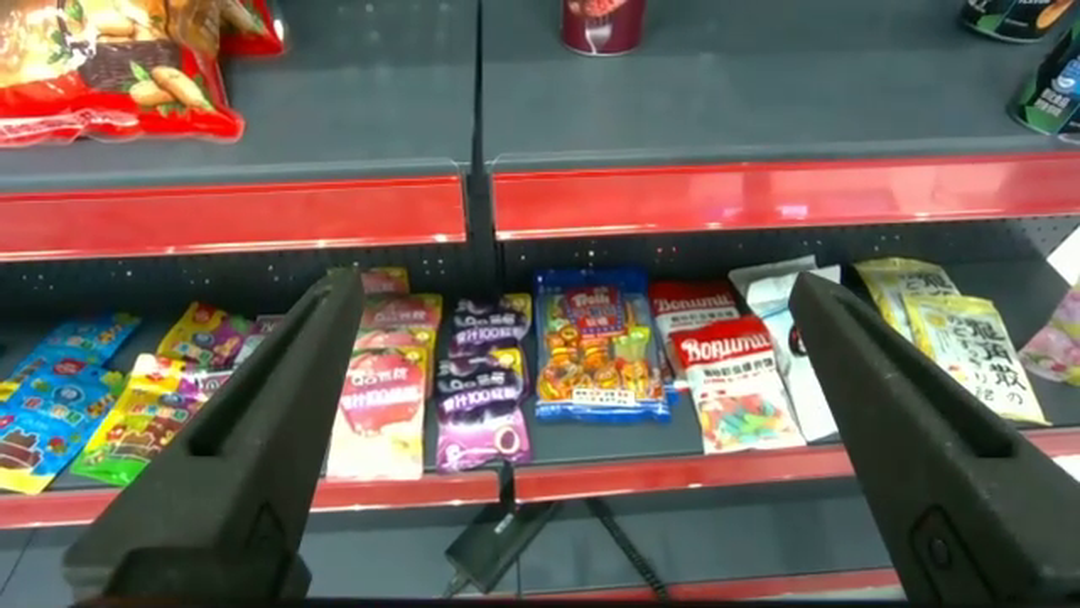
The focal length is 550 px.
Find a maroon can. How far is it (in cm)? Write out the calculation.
Position in the image: (601, 34)
Endpoints: (562, 27), (642, 27)
Size in the image = 642 - 562 = 80 px
True size: about 5.9 cm
Distance = focal length * true size / size in the image = 550 * 5.9 / 80 = 40.6 cm
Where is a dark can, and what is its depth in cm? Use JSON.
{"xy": [1043, 107], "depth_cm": 33.5}
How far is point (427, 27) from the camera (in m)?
0.45
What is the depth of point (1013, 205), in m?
0.34
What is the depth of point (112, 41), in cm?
31.9
